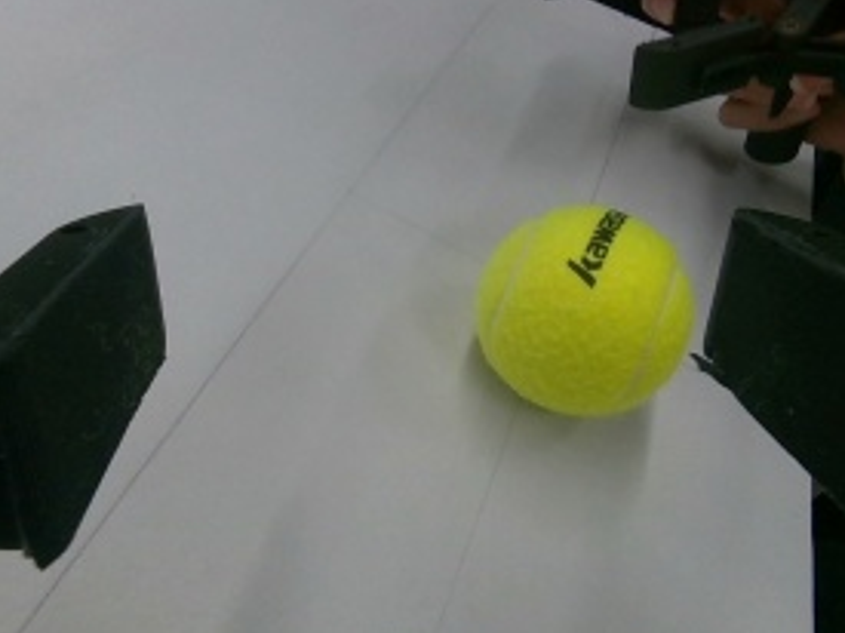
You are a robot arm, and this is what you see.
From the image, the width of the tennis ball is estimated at 2.5 in.
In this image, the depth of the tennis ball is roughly 7.3 in.
